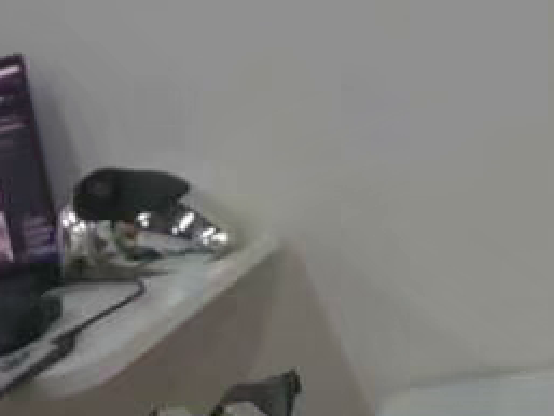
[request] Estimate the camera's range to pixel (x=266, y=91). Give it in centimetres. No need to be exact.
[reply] 81 cm
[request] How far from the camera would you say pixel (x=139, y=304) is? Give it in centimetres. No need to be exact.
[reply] 65 cm
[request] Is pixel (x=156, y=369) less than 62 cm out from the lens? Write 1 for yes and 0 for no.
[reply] 0
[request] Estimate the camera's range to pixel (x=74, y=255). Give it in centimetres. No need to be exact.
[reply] 86 cm
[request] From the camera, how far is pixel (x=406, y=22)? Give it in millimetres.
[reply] 728 mm
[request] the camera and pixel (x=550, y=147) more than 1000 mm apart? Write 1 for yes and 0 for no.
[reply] 0
